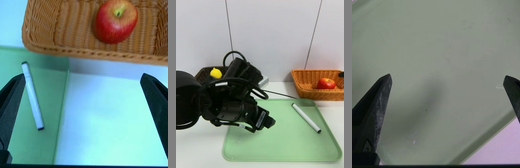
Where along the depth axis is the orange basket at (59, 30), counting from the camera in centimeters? Approx. 34.8 cm.
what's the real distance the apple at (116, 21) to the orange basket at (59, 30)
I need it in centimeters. Approx. 13.6 cm.
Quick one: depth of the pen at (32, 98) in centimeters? Approx. 31.1 cm.
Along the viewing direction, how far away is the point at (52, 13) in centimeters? Approx. 33.8 cm.
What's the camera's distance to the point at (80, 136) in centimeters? Approx. 31.2 cm.
